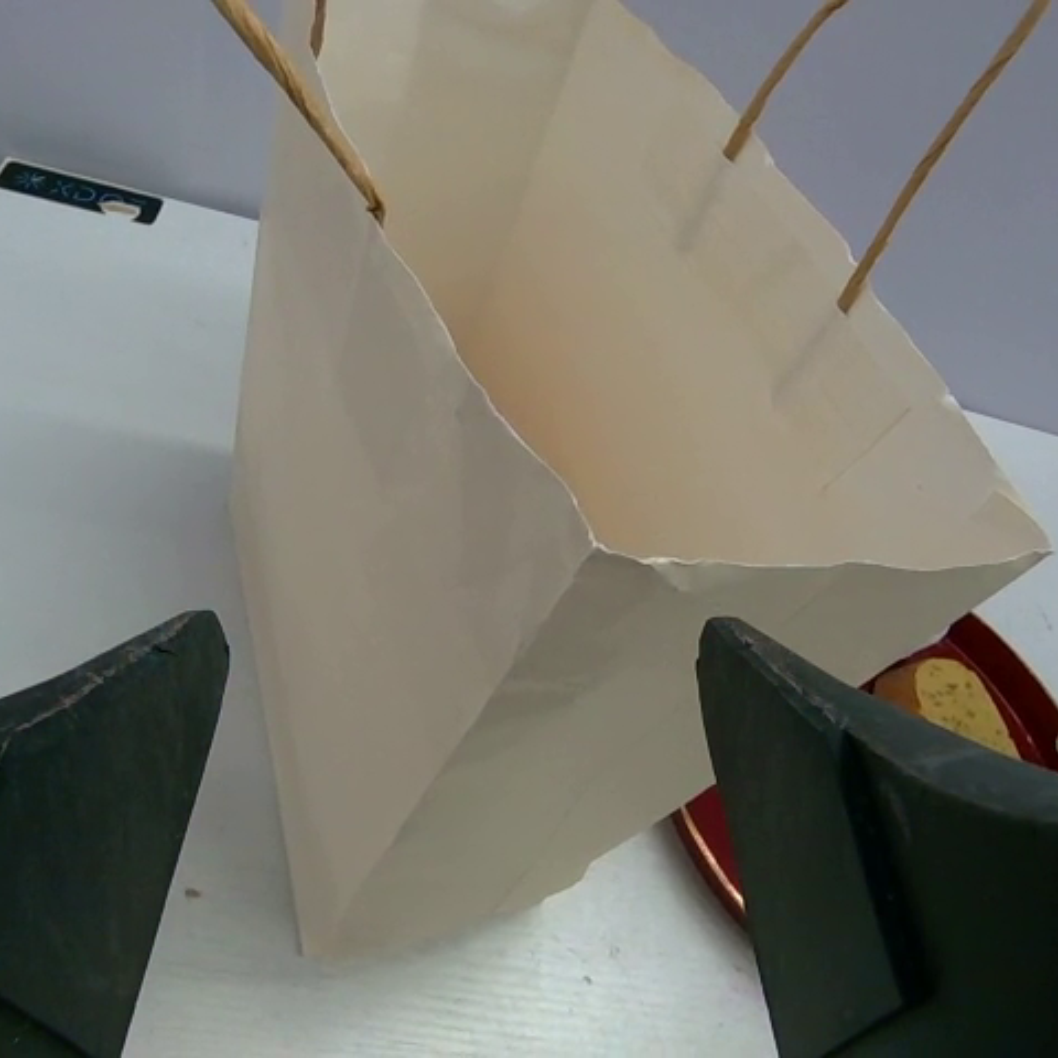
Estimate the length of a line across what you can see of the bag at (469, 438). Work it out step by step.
Actual span ≈ 26.2 cm
Edges: (273, 148), (704, 786)
Apparent span = √((704 - 273)² + (786 - 148)²) = 770 px
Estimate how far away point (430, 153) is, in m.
0.35
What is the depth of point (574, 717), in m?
0.21
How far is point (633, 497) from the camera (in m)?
0.36
